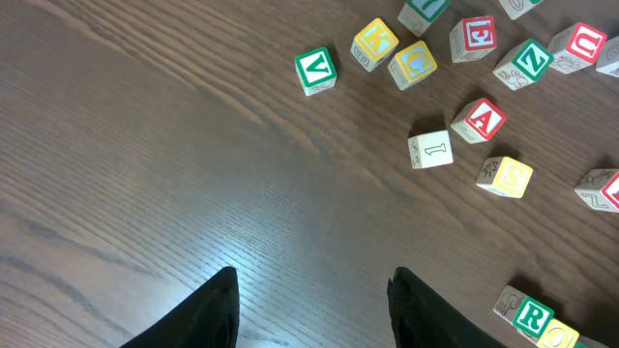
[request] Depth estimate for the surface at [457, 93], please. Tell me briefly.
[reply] The depth at the surface at [457, 93] is 31.2 centimeters.
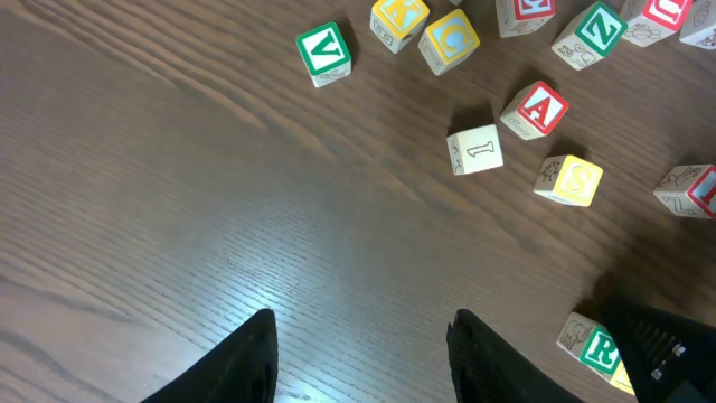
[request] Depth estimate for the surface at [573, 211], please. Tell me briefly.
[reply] The depth at the surface at [573, 211] is 29.2 centimeters.
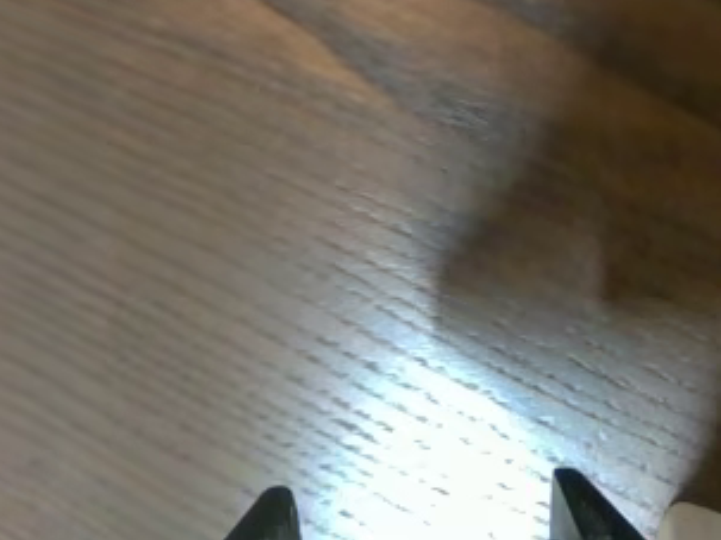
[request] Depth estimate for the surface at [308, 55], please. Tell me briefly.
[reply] The depth at the surface at [308, 55] is 12.7 centimeters.
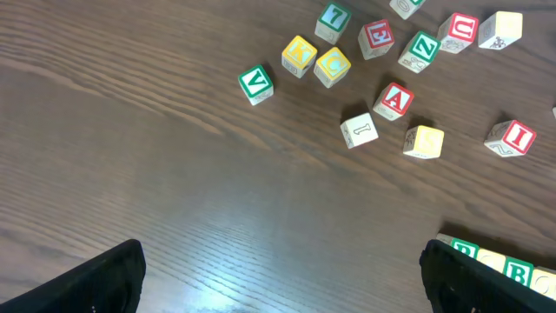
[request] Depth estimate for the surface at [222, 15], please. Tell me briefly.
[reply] The depth at the surface at [222, 15] is 35.6 centimeters.
